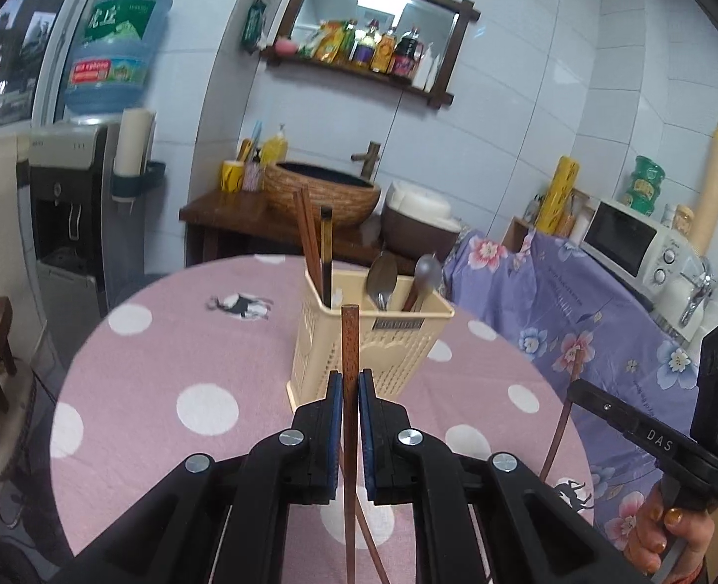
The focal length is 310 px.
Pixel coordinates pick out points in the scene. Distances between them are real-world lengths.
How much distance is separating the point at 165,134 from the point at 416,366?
36.04 inches

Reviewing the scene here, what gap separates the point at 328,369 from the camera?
274 mm

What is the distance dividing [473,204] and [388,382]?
1165 mm

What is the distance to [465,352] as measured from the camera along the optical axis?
1.732 ft

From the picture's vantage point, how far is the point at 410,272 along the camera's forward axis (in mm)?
888

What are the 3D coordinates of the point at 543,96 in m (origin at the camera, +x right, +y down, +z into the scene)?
(0.856, -0.906, 0.996)

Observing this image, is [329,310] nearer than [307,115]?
Yes

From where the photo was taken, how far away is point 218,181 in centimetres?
99.2

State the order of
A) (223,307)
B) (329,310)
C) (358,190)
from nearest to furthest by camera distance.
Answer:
(329,310)
(223,307)
(358,190)

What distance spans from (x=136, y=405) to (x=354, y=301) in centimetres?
26.7

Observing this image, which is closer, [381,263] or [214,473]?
[214,473]

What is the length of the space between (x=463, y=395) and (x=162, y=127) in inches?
39.85

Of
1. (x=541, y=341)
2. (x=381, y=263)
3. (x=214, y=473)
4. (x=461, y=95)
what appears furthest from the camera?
(x=461, y=95)

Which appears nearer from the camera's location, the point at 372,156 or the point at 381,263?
the point at 381,263

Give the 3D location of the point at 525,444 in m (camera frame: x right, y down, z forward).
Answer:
(0.247, 0.221, 0.357)

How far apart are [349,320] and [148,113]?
2.476ft

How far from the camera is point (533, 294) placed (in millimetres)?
983

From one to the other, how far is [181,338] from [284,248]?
591 millimetres

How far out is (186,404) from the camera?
0.893 feet

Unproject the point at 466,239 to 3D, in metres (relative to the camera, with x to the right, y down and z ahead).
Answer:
(0.352, -0.172, 0.944)

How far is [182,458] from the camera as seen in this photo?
220 mm

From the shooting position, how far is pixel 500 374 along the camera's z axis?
49.7 cm

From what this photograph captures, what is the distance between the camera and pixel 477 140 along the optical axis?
111.9cm
